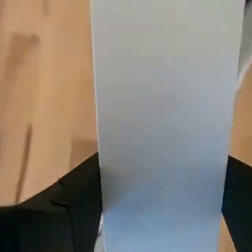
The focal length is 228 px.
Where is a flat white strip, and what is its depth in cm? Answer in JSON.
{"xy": [163, 105], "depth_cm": 8.6}
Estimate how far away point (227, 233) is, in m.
0.239
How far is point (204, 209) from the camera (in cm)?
9.2
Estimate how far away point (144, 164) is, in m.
0.089
